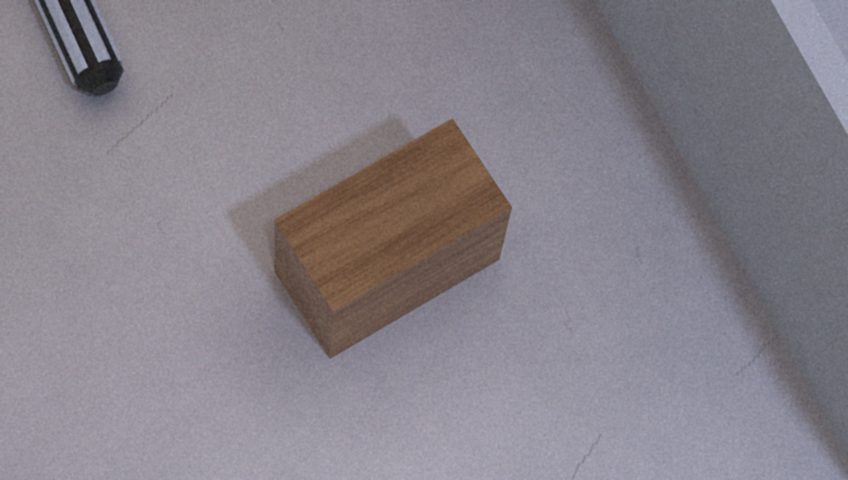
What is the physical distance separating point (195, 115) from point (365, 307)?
8.2cm

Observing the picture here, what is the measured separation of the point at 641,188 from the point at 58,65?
0.160 m

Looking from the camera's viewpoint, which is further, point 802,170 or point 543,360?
point 543,360

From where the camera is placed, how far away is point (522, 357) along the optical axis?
0.719m

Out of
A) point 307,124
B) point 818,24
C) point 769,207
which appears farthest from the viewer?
point 307,124

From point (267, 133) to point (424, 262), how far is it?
0.073 metres

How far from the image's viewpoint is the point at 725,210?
72.3 cm

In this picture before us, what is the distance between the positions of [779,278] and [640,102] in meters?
0.070

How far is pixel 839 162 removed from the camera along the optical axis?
2.057 feet

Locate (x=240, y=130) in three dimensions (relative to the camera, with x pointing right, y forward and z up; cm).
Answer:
(-4.9, 73.6, 2.9)

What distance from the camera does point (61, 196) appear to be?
0.727 meters

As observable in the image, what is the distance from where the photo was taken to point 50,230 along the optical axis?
28.50 inches

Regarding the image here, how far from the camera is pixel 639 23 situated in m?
0.724

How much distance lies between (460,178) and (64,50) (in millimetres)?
117

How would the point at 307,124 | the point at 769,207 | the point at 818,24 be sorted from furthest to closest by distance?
the point at 307,124, the point at 769,207, the point at 818,24

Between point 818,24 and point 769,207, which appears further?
point 769,207

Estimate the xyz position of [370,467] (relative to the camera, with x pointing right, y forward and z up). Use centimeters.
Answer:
(-1.4, 70.7, -5.9)

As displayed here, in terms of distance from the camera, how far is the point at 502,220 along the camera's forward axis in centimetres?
69.4

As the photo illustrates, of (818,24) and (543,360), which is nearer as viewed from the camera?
(818,24)

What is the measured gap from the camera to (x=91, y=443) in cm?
70.6

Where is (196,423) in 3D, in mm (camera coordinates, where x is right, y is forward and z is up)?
(-59, 709, -47)

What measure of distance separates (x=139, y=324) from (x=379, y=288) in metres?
0.072

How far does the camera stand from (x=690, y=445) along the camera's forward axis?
71.4 centimetres
